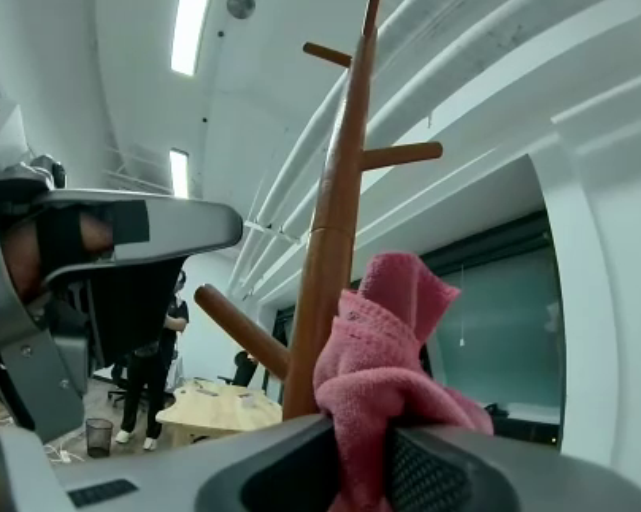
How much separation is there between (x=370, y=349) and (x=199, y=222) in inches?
4.38

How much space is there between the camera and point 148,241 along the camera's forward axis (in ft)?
0.35

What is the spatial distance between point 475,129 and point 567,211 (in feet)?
1.53

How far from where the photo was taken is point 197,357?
9.512ft

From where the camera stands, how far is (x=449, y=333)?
3.194 ft

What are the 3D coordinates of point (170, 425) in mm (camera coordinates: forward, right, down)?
(802, -677, 682)

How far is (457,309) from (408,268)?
1.08 metres

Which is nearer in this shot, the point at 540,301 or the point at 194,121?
the point at 540,301

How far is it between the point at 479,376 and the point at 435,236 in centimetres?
64.7

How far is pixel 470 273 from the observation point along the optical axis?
3.199ft

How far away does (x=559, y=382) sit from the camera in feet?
1.61

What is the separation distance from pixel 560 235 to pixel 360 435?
2.001 ft

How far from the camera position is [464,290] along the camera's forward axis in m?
0.98

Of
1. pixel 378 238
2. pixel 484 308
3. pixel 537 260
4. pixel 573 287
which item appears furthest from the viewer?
pixel 378 238

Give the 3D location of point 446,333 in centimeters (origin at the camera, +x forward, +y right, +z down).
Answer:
(98.7, 59.8, 36.1)

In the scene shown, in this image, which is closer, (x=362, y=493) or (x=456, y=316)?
(x=362, y=493)

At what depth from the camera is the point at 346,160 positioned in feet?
0.56

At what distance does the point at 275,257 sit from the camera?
6.785ft

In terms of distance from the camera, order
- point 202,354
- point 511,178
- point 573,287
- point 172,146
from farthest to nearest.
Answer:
point 202,354, point 172,146, point 511,178, point 573,287

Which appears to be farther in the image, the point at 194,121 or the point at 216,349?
the point at 216,349

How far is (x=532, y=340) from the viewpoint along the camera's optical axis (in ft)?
2.08

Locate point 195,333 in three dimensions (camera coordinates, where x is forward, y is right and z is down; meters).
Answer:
(3.029, -1.724, 0.993)

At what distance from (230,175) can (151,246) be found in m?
2.92
